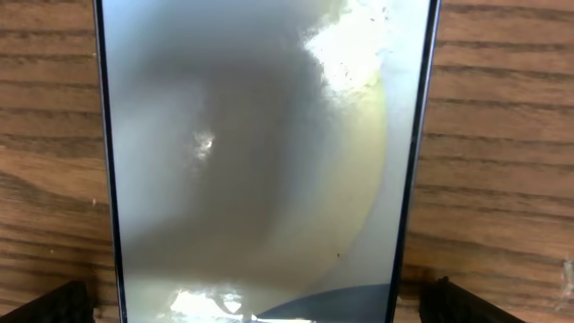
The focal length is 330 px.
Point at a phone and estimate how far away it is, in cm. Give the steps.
Pixel: (265, 90)
Edge pixels: (109, 182), (411, 182)
Span in pixels = 411 − 109 = 302 px
True span ≈ 8.3 cm
Distance from the camera = focal length × true span ÷ span in pixels = 330 × 8.3 ÷ 302 = 9.1 cm
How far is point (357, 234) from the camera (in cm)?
9.3
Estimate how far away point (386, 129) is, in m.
0.086
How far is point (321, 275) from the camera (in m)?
0.096
